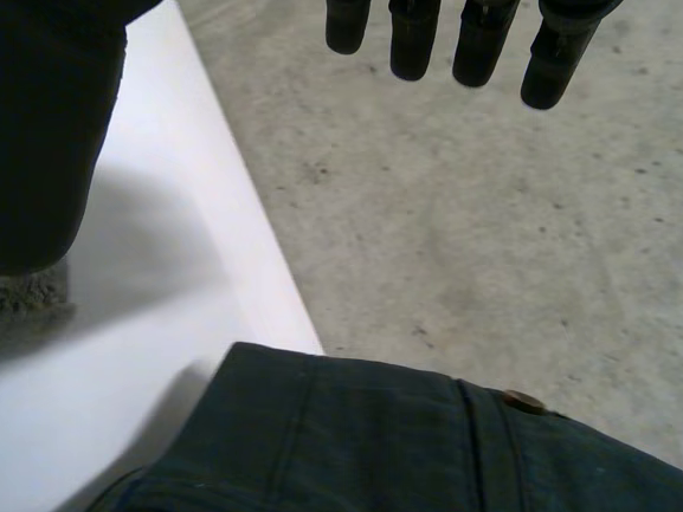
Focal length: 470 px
> Along the viewing direction, how far away is the spot at (537, 324)?
48.7cm
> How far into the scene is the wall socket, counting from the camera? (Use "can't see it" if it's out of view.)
can't see it
> How far away from the viewer does the spot at (575, 181) sit?
46.8cm
> Locate a button and estimate the distance from the camera (centimeters). (Use "can't see it" if it's out of view.)
(522, 402), 17.9cm
